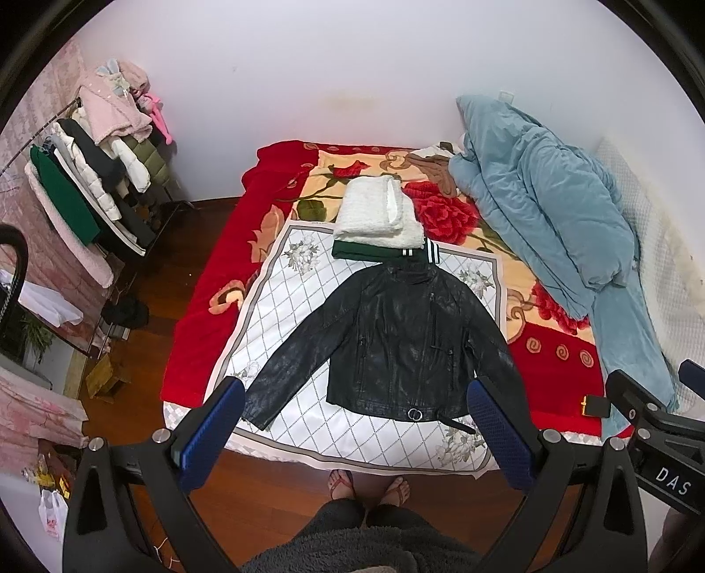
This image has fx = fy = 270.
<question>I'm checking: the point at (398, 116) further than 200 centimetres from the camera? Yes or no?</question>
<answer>no</answer>
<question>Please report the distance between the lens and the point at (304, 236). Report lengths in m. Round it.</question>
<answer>Maybe 0.93 metres.</answer>
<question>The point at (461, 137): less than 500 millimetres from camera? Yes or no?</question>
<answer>no</answer>
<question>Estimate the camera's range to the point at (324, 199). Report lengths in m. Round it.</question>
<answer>Its depth is about 1.04 metres.</answer>
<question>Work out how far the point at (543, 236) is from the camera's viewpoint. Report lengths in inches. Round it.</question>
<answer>Depth: 30 inches.</answer>
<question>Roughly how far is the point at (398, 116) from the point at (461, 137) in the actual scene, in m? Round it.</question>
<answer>Around 0.33 metres, point to point.</answer>
